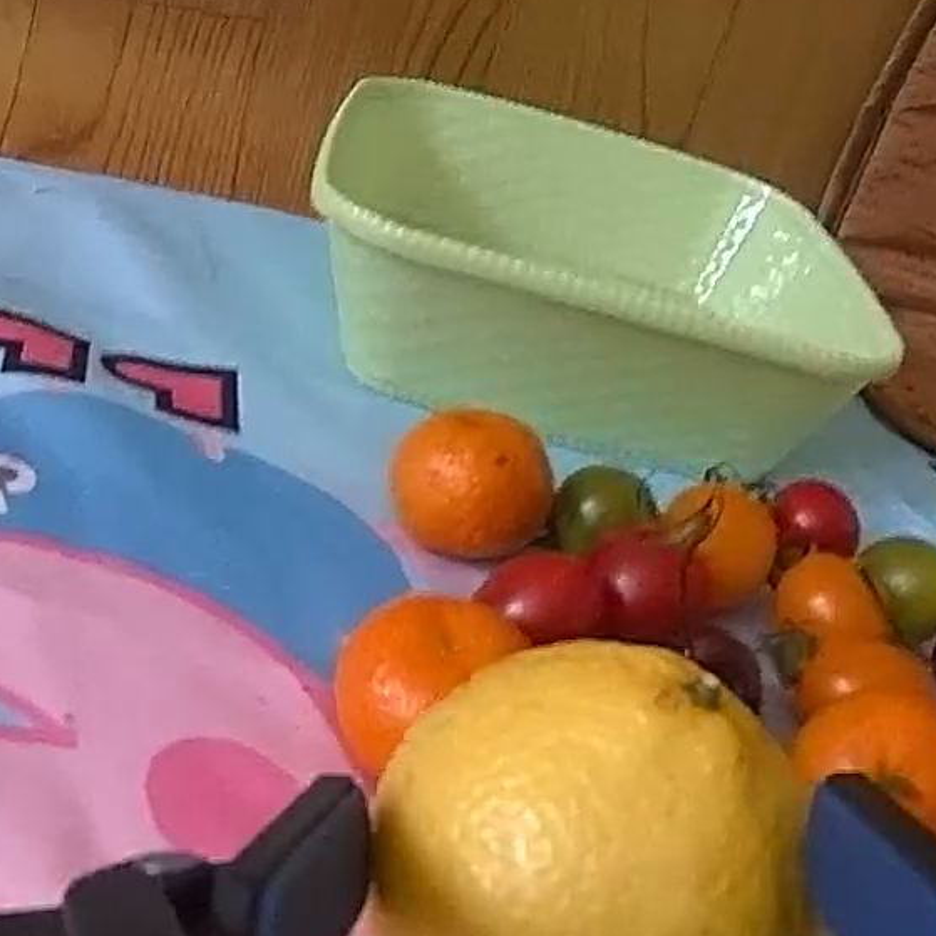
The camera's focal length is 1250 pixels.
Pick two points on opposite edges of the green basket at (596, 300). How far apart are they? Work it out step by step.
Real size ≈ 16.2 cm
Edges: (313, 207), (884, 379)
Size in the image = sqrt((884 - 313)^2 + (379 - 207)^2) = 596 px
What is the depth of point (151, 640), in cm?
23.2
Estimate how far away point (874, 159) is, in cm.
50.2
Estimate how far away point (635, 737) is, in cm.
13.9
